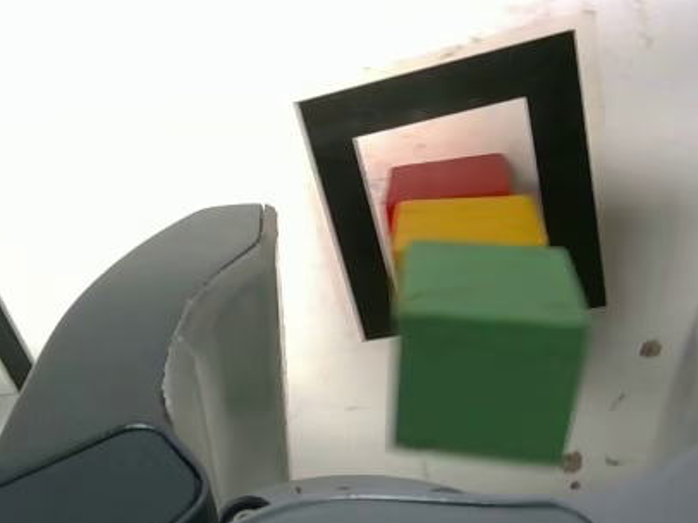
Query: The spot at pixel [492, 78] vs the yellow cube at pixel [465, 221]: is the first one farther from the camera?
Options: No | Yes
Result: Yes
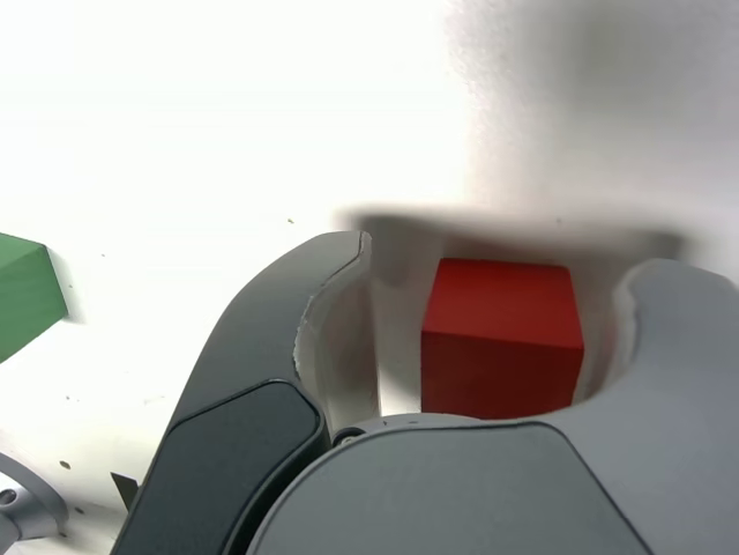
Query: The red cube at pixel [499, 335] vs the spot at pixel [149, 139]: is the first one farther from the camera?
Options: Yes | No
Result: No
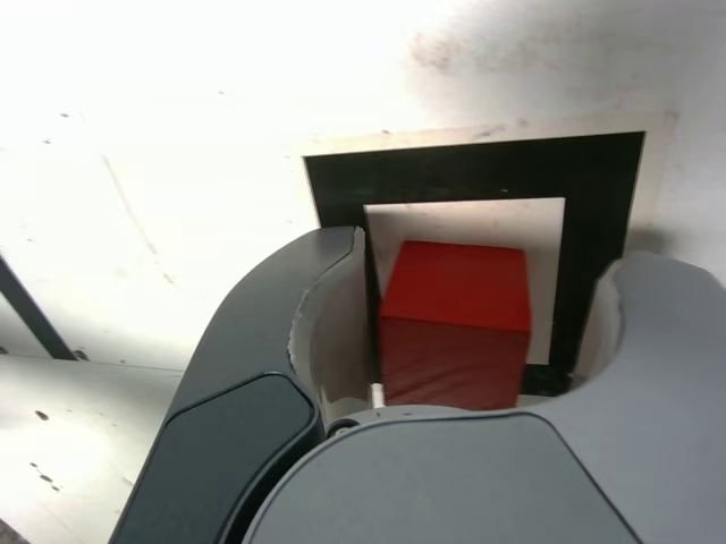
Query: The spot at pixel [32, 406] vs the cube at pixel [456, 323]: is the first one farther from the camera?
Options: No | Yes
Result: Yes
